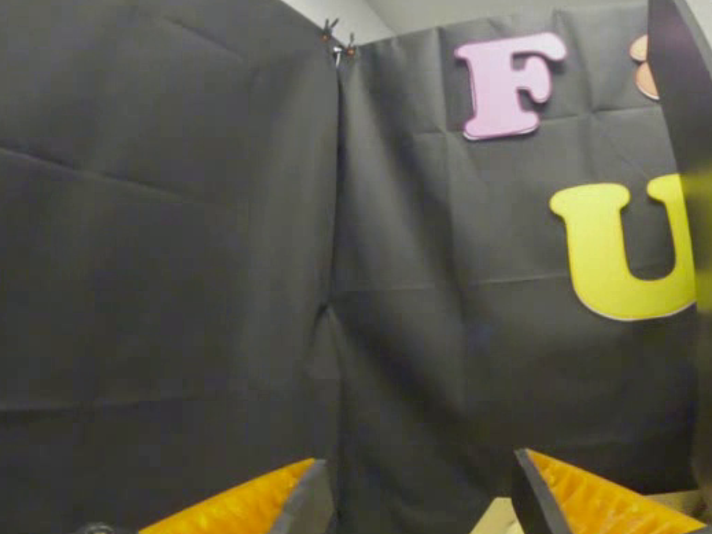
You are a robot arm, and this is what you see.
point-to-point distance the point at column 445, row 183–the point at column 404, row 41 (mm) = 553
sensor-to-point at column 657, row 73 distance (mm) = 559
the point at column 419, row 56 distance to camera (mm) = 1067
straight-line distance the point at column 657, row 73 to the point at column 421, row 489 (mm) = 1072
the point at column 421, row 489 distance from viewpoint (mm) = 863
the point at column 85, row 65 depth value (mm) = 564
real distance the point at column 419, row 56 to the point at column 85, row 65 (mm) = 857
